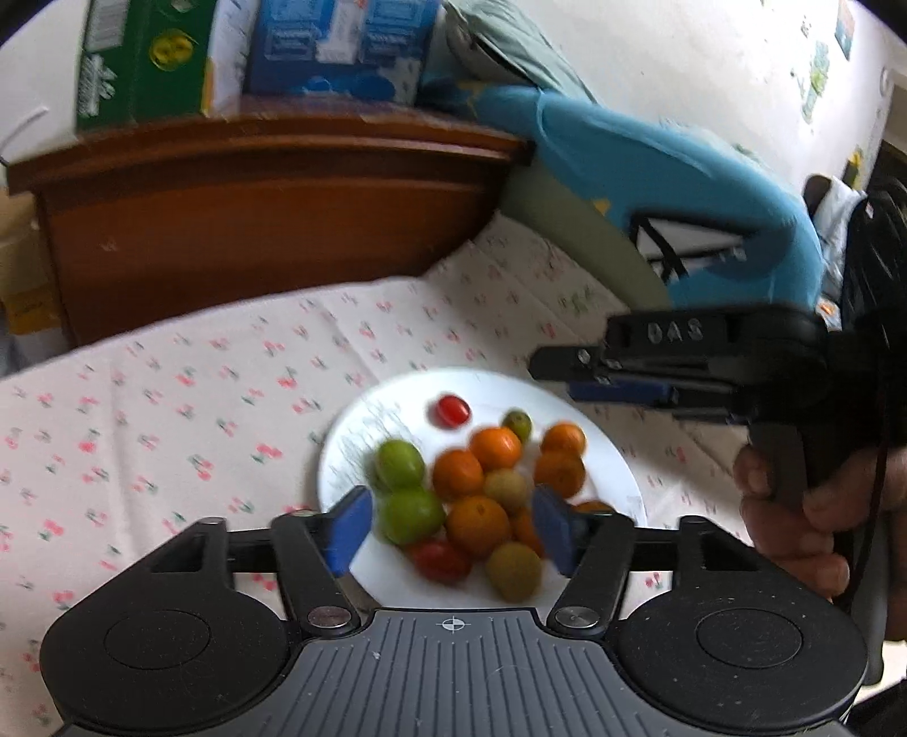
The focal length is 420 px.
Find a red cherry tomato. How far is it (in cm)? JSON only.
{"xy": [454, 413], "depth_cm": 28.0}
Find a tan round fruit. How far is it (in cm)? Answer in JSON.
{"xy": [511, 569], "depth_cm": 19.3}
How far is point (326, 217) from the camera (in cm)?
34.6
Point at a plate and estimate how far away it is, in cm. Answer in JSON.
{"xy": [395, 407], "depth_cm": 28.0}
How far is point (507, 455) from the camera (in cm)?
24.7
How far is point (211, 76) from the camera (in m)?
0.210
